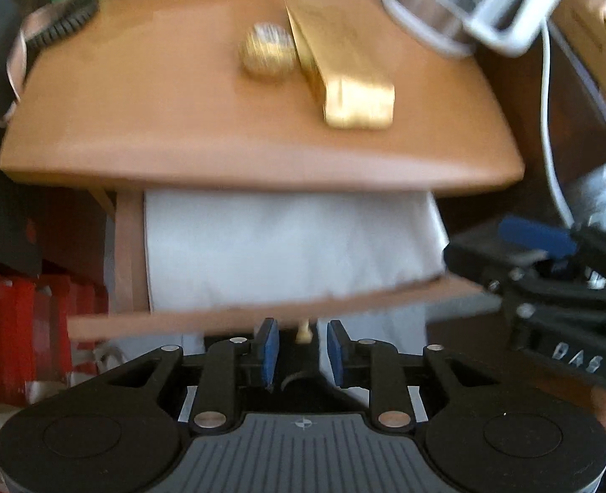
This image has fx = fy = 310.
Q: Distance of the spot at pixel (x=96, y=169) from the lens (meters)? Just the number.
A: 0.144
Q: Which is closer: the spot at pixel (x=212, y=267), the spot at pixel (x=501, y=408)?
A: spot at pixel (x=501, y=408)
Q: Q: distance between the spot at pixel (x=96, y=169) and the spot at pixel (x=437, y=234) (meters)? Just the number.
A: 0.291
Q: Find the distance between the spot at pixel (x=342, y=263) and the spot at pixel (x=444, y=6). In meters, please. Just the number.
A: 0.301
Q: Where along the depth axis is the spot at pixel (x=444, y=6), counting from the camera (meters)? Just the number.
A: 0.226
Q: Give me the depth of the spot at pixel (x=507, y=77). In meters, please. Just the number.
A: 0.274
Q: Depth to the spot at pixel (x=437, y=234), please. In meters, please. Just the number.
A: 0.294
